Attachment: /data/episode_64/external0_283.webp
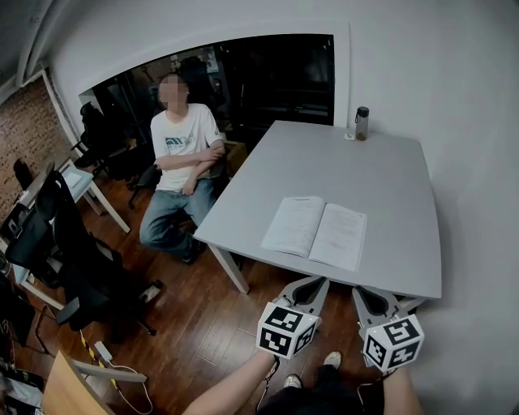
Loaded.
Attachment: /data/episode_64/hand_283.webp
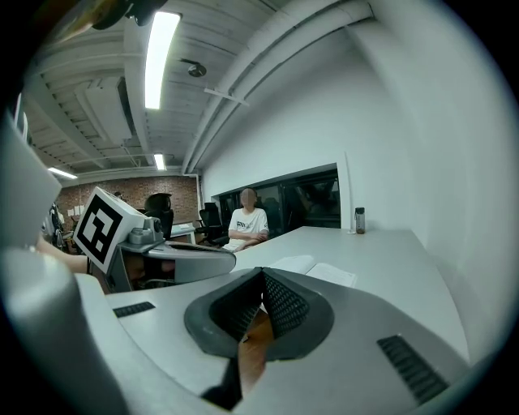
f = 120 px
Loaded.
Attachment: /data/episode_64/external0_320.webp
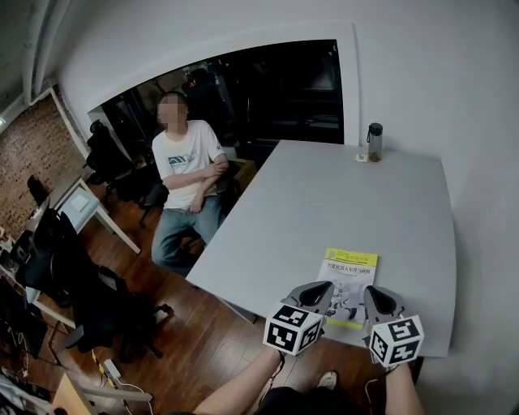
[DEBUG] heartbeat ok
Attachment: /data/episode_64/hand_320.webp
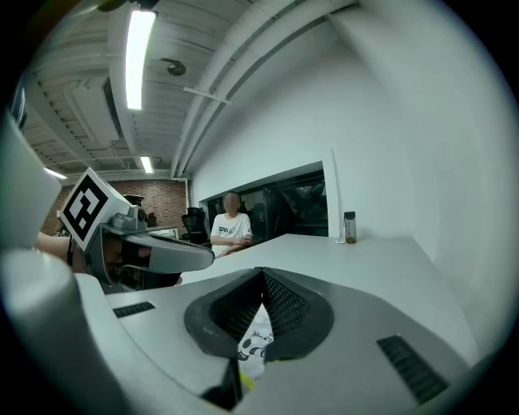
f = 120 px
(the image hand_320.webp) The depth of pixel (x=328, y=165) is 0.85 m.
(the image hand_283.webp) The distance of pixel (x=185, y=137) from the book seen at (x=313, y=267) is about 3.75 m.
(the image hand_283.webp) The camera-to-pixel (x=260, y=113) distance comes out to 1.61 m.
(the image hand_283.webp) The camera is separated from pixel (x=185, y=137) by 2.65 m.
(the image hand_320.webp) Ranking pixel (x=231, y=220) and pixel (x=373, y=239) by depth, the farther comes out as pixel (x=231, y=220).
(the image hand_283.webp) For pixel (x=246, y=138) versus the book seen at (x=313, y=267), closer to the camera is the book seen at (x=313, y=267).
